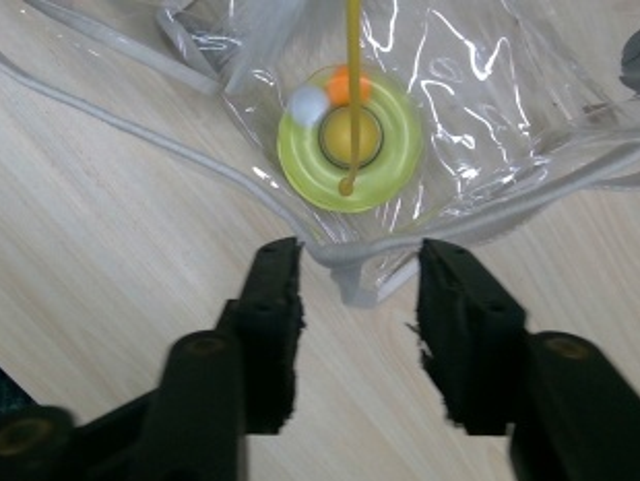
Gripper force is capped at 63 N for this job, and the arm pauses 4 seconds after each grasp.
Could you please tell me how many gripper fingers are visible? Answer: Two fingers
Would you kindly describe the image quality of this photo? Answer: The photo is evenly lit but a little soft, with bright glare on the clear plastic.
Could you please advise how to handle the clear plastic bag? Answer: Pinch its edge gently and lift slowly
I'm about to grab the small white ball at pixel <308, 104>. How wide is it? I need it in mm. Roughly is fine. Answer: 23 millimetres
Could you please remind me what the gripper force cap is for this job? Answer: 63 N
